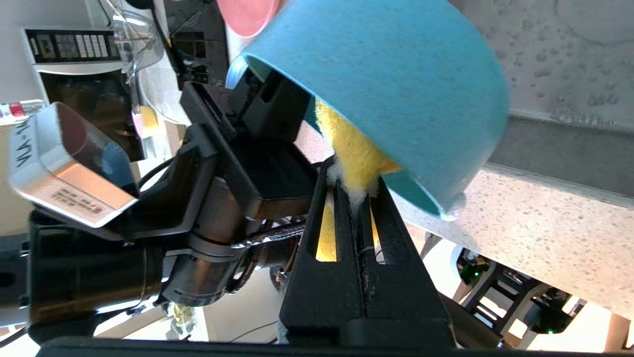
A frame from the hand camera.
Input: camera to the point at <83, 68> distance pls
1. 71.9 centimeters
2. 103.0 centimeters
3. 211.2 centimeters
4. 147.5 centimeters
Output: 2
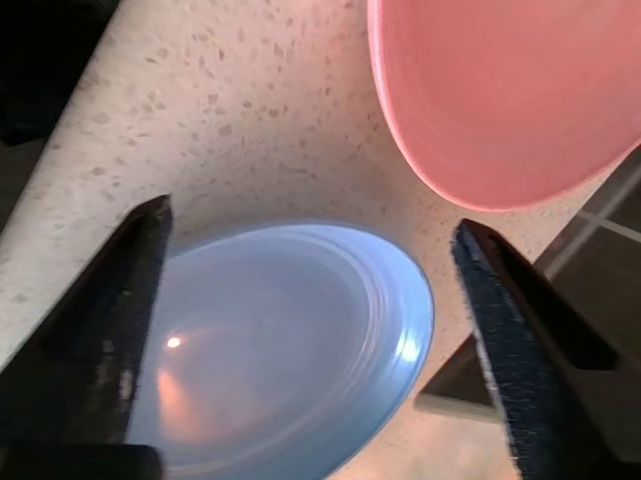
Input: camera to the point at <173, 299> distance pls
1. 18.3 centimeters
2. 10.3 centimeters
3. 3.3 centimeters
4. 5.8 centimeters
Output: 1
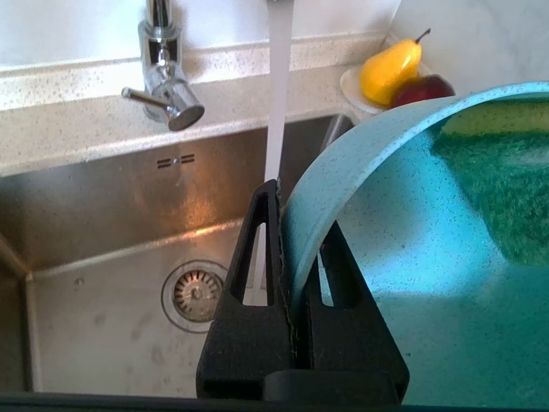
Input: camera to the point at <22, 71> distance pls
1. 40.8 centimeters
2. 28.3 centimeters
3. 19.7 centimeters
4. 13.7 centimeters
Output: 1
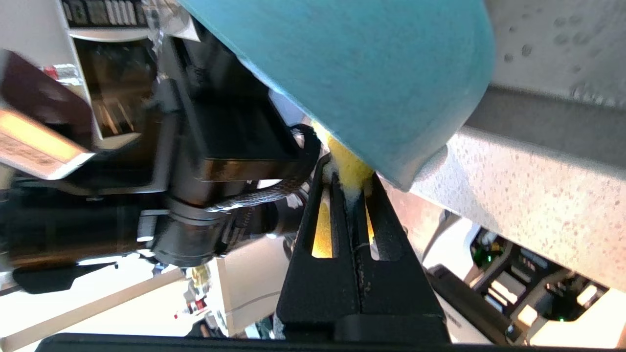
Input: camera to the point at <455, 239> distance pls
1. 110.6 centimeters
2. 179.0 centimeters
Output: 1
